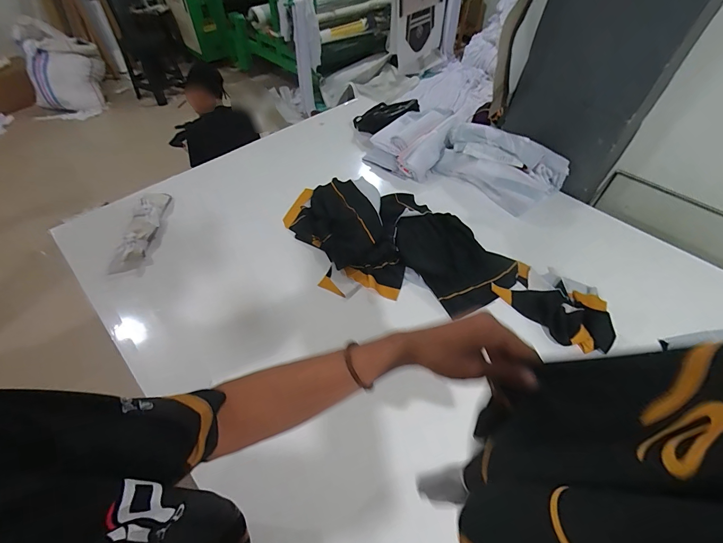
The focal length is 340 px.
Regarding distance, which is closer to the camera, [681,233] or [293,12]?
[681,233]

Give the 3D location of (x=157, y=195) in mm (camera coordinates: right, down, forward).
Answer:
(-617, -230, 1034)

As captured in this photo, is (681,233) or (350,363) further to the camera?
(681,233)

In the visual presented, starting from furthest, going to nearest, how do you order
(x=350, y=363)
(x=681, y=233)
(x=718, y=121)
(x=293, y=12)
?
(x=293, y=12), (x=681, y=233), (x=718, y=121), (x=350, y=363)

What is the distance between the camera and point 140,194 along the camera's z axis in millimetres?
1020

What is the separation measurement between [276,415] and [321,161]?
1109 millimetres

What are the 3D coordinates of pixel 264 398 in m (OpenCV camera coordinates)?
(-0.104, 0.135, 0.365)

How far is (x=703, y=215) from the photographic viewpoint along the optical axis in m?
1.026

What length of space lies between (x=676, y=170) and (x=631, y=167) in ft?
0.344

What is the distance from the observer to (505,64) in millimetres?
924

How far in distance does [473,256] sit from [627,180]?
642 millimetres

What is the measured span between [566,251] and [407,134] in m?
0.588

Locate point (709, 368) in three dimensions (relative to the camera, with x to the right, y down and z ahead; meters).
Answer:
(0.183, 0.051, 0.180)

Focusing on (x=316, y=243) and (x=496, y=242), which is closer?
(x=316, y=243)

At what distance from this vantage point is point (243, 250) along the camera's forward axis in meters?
0.906

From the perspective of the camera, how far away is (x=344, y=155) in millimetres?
1270

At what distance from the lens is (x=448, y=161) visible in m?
1.069

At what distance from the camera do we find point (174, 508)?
279 millimetres

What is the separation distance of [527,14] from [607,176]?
56.6 centimetres

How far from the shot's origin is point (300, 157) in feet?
4.258

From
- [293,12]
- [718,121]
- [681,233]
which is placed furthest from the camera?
[293,12]

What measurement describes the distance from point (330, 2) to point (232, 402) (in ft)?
8.884

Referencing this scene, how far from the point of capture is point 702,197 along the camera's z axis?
3.110ft
